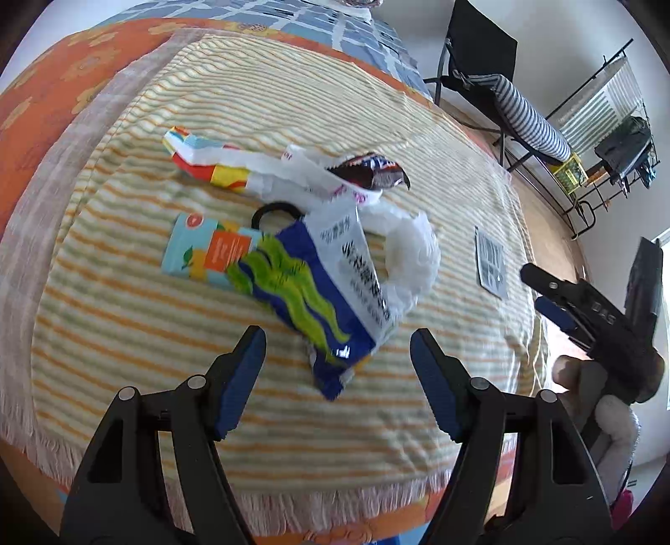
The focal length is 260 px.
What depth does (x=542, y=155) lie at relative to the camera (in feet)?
2.47

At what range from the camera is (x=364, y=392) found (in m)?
0.14

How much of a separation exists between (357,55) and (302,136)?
44.0 cm

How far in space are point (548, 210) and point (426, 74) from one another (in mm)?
1470

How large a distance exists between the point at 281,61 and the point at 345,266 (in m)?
0.27

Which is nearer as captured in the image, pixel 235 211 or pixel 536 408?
pixel 536 408

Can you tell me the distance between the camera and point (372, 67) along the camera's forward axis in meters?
0.38

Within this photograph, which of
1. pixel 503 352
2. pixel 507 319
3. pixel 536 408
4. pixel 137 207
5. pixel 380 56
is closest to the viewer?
pixel 536 408

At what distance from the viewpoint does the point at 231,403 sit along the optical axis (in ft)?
0.23

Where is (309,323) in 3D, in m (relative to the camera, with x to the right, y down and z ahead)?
(-0.013, 0.027, 0.120)

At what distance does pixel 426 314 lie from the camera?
0.18m

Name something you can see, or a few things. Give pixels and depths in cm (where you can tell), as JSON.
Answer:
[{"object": "light blue carton", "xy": [205, 251], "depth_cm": 12.8}, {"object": "dark foil wrapper", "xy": [372, 169]}, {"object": "black ring", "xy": [274, 211]}, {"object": "white plastic bag", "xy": [401, 255], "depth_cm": 14.8}, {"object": "striped blanket", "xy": [125, 335], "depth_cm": 9.6}, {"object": "colourful wrapper", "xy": [201, 157], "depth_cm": 13.4}]

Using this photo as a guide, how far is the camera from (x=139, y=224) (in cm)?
11.7

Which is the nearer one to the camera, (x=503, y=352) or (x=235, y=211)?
(x=235, y=211)

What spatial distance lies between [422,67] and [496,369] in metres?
1.77

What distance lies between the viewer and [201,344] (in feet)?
0.37

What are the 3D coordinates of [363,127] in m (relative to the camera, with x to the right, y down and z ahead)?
(0.028, -0.141, 0.238)

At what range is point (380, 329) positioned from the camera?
0.435 feet
